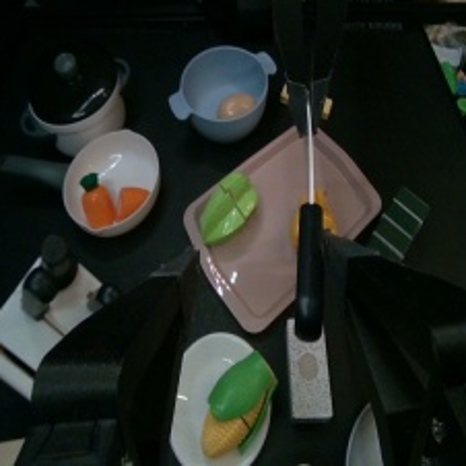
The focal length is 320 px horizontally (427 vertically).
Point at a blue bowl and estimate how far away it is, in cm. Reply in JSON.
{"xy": [227, 87], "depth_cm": 47.3}
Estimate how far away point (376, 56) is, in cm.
52.4
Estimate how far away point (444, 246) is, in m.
0.37
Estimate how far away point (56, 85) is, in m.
0.40
